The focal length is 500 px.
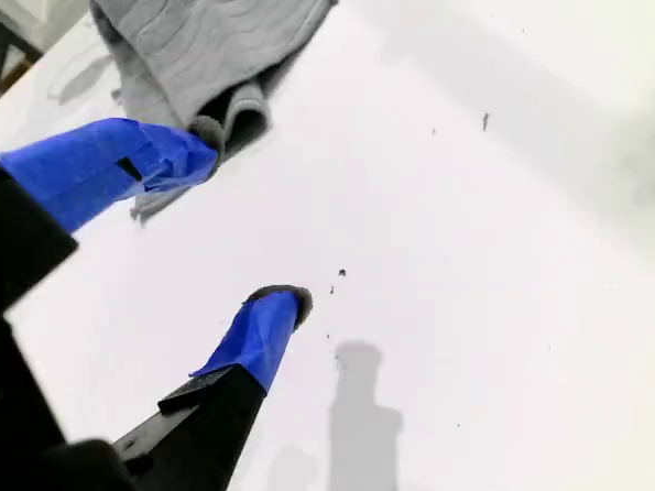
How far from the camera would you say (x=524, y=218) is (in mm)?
185

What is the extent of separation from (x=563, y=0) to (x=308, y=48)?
15.4cm

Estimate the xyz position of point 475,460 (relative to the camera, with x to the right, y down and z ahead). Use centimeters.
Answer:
(4.6, 6.8, 15.7)

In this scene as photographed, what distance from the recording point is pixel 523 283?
0.573 ft

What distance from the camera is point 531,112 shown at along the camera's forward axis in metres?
0.204

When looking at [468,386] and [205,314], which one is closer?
[468,386]

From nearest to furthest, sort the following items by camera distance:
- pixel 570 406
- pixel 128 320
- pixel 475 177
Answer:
pixel 570 406 < pixel 475 177 < pixel 128 320

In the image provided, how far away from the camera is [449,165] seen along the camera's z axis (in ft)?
0.706

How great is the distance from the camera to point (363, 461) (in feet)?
0.575

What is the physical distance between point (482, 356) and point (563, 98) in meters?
0.109

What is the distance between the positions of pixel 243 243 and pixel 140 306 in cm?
7.6

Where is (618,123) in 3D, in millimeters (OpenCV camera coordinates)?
(106, -45, 182)

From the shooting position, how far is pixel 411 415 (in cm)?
17.4

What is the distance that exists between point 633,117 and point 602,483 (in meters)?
0.125

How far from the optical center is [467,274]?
18.8 cm

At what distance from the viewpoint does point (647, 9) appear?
0.195m

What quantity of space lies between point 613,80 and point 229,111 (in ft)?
0.675

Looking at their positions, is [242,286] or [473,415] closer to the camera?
[473,415]

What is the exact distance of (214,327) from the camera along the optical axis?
0.247 meters

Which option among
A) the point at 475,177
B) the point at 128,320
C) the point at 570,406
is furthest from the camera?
the point at 128,320

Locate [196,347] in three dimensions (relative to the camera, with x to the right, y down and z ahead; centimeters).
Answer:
(-6.5, 5.0, 24.7)

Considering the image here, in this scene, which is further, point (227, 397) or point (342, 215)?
point (342, 215)

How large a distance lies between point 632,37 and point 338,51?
0.158 m
